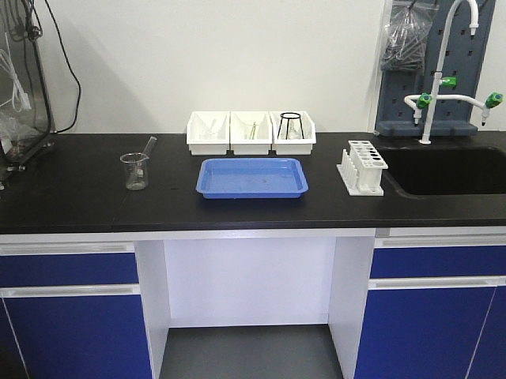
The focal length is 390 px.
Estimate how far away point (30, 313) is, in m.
1.158
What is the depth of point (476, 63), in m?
1.559
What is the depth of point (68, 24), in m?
1.506
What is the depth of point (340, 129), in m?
1.681
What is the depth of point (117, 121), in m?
1.668
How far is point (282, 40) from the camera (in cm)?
154.2
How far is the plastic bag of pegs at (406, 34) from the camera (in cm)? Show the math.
Edge pixels: (385, 30), (426, 39)
Real size ≈ 16.2 cm
Apparent size = √((426 − 385)² + (39 − 30)²) = 42 px
Distance = focal length × real size / apparent size = 390 × 16.2 / 42 = 150.4 cm
